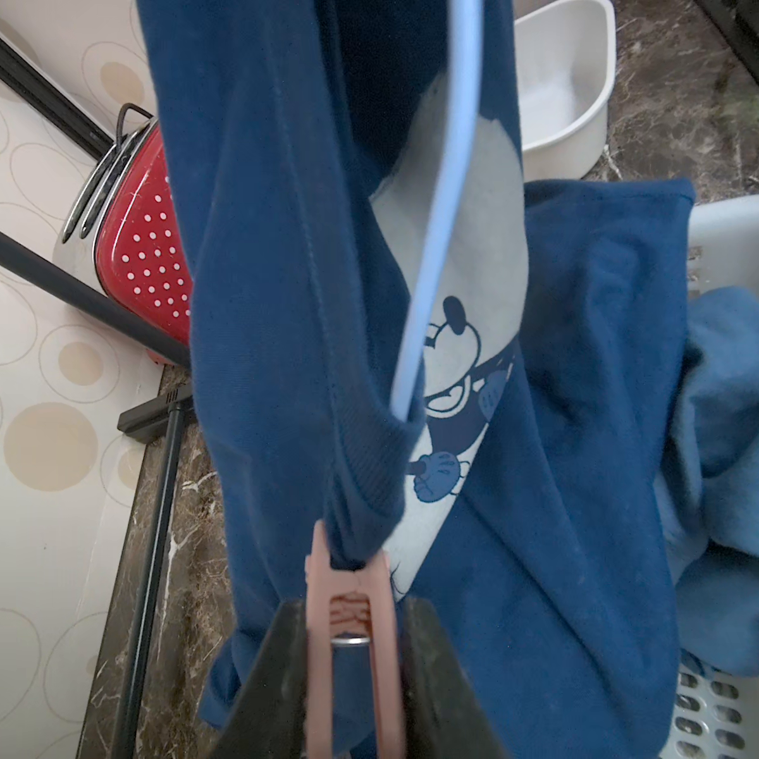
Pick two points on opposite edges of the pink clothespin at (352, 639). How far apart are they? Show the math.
True size ≈ 1.7 cm
Opposite edges: (308, 639), (396, 639)
Apparent size = 396 - 308 = 88 px
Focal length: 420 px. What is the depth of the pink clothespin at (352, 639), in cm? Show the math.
Depth = focal length * true size / apparent size = 420 * 1.7 / 88 = 8.1 cm
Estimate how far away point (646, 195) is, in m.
0.199
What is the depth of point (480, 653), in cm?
19.0
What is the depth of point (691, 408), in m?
0.173
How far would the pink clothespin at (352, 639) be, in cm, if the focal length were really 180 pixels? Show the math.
Depth = focal length * true size / apparent size = 180 * 1.7 / 88 = 3.5 cm
